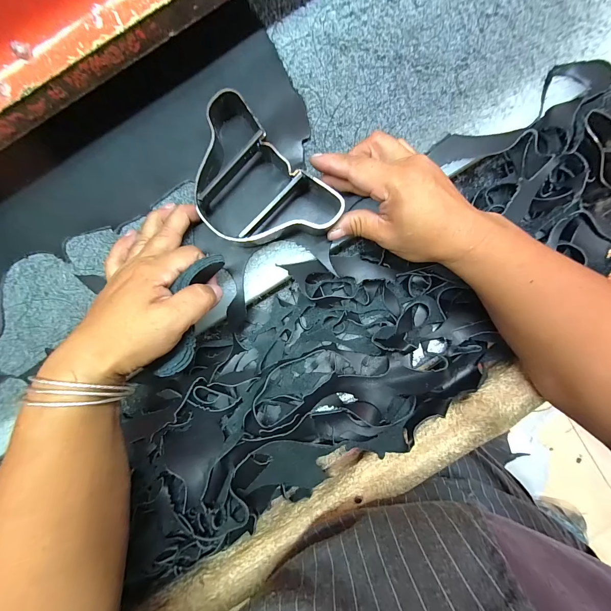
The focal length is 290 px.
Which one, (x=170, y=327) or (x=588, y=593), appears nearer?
(x=588, y=593)

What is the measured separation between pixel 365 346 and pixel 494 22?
0.328 m

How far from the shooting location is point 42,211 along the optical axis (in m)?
0.270

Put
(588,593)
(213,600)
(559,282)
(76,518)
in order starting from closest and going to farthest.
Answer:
(588,593)
(76,518)
(559,282)
(213,600)

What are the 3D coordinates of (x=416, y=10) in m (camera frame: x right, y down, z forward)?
(0.103, -0.274, 0.268)

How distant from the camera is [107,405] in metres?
0.201

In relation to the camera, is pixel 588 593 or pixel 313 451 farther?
pixel 313 451

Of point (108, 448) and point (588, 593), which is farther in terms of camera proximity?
point (108, 448)

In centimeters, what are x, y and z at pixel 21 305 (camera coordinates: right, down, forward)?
(-26.8, 0.0, 27.1)

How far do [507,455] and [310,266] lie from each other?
5.134ft

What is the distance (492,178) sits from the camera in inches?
12.22

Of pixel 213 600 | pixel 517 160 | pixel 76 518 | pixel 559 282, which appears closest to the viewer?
pixel 76 518

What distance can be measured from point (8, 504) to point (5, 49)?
0.940 ft

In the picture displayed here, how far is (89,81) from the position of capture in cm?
21.5

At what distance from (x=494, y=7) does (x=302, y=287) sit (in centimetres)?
31.6

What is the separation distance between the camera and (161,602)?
0.892 ft

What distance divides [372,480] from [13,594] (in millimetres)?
248

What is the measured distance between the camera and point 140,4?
0.651 ft

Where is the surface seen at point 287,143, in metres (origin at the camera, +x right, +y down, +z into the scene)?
(-0.016, -0.151, 0.268)

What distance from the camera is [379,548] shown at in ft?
0.560

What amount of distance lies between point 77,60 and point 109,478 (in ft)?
0.953

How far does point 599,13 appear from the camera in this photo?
26.8 cm

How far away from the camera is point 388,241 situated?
0.239 meters
